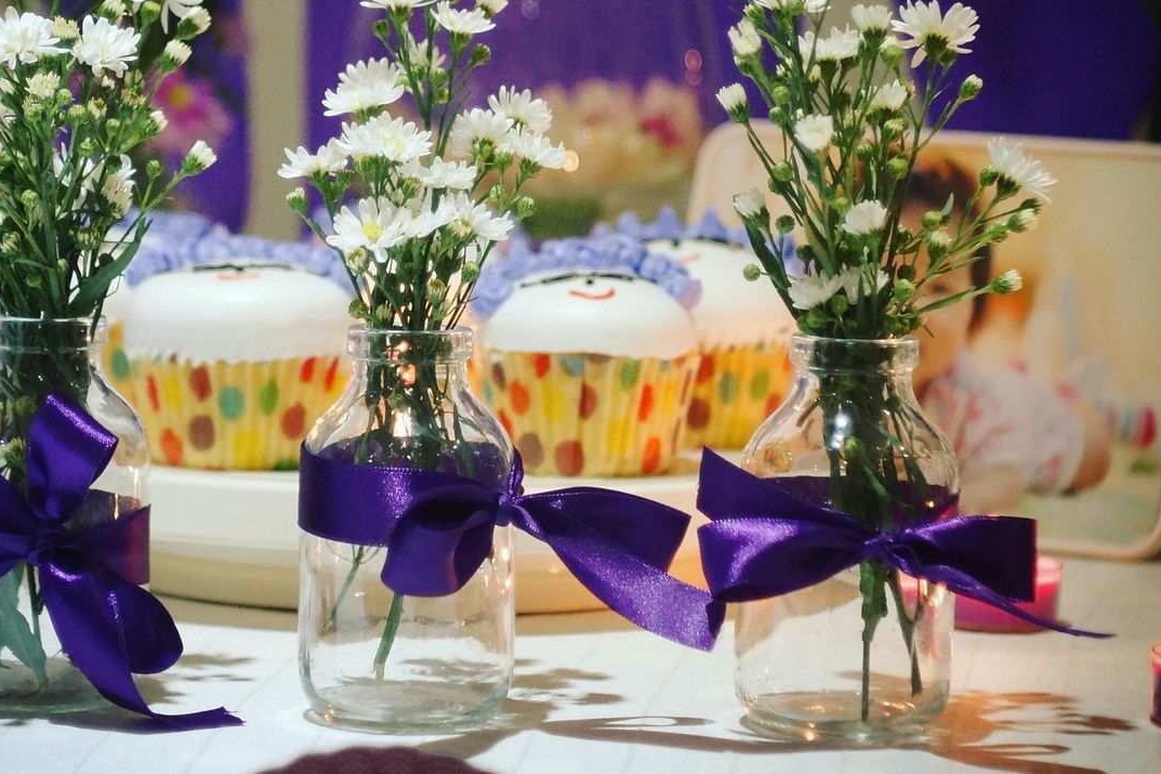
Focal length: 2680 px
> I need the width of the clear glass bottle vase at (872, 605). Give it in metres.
0.056
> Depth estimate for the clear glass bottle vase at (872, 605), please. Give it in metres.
0.710
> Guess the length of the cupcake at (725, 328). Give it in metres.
0.078
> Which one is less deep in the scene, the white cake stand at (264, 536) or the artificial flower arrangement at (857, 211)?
artificial flower arrangement
